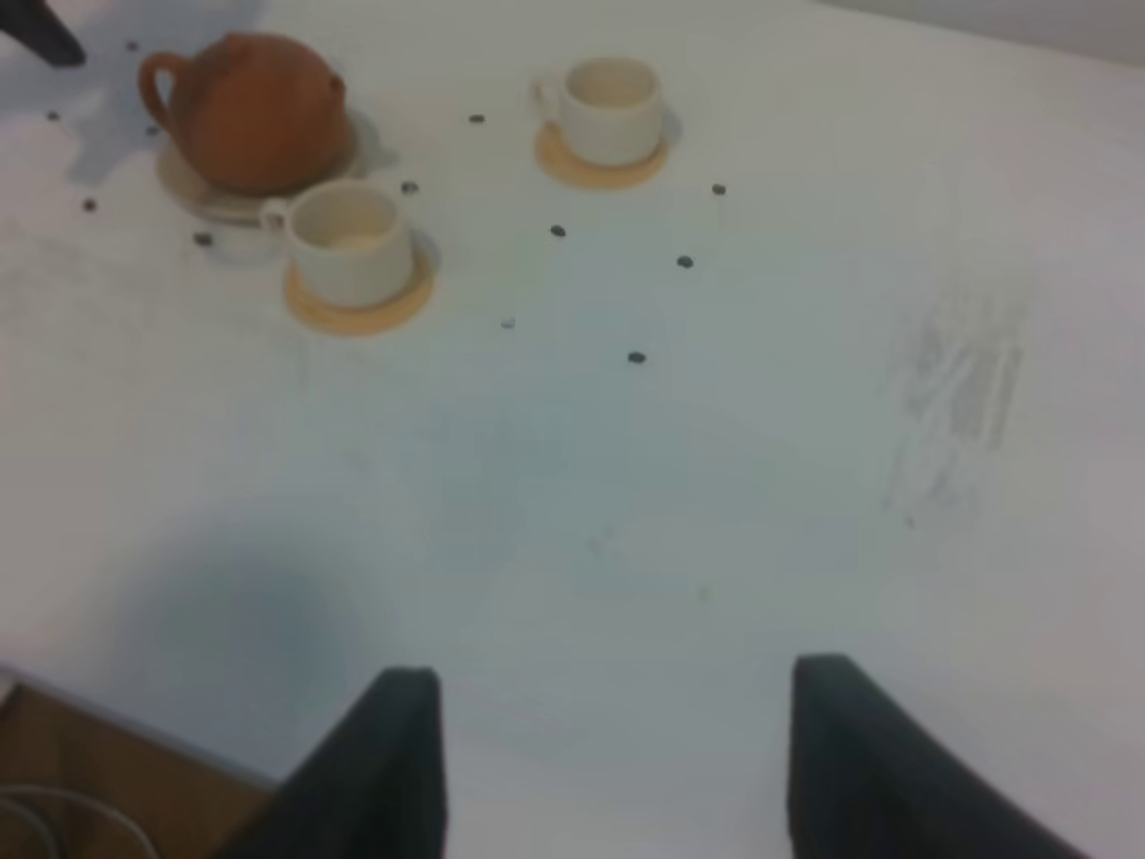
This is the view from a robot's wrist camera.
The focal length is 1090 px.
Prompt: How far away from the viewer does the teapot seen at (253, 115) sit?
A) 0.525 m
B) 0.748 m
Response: A)

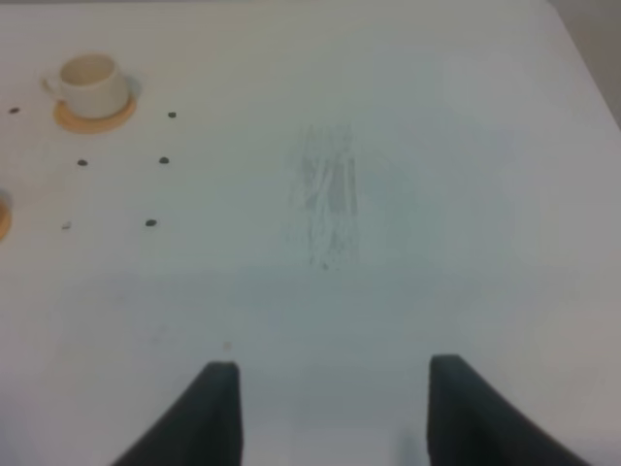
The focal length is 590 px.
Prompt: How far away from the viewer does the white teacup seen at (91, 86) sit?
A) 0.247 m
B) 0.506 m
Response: B)

